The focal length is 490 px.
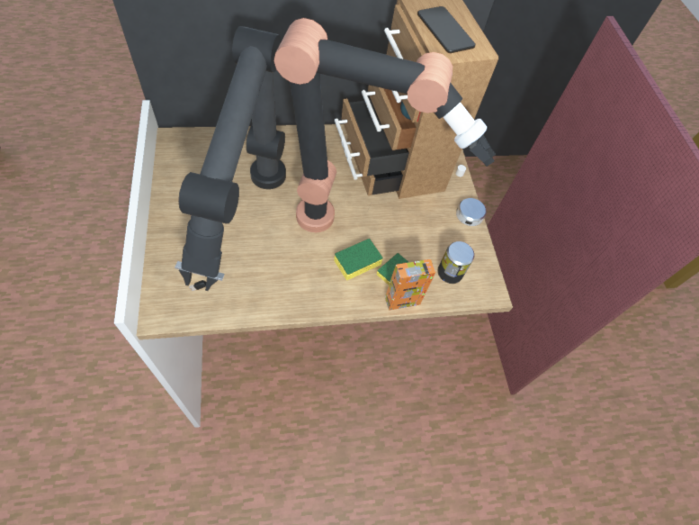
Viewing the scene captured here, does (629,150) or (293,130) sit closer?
(629,150)

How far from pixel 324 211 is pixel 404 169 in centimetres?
26.4

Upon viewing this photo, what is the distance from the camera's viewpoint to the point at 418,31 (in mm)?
1155

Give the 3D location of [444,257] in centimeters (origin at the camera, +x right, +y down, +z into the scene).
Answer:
(25.3, -1.2, 130.8)

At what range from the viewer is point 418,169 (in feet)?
4.608

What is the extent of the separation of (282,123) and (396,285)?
0.779 metres

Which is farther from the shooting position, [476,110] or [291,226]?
[291,226]

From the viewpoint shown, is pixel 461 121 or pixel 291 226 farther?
pixel 291 226

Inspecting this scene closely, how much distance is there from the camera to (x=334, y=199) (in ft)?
4.856

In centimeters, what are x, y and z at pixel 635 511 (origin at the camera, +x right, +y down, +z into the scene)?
(115.0, 100.2, 198.3)

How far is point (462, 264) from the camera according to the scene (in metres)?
1.274

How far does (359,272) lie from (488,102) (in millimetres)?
1644

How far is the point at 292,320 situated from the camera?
126.7cm

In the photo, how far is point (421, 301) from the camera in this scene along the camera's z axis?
4.276ft

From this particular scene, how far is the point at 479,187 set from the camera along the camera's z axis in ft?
9.169

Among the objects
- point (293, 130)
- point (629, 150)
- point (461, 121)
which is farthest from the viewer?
point (293, 130)

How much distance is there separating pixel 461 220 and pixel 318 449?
3.689 ft

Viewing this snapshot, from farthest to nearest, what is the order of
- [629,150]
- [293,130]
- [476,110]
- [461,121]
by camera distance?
[293,130] → [629,150] → [476,110] → [461,121]

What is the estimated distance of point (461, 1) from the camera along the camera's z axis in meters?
1.235

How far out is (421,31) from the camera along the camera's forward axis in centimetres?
115.6

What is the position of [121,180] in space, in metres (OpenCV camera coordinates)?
(-1.196, -0.430, 2.595)

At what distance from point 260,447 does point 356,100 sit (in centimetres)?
137.6

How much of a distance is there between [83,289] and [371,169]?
159.9 cm
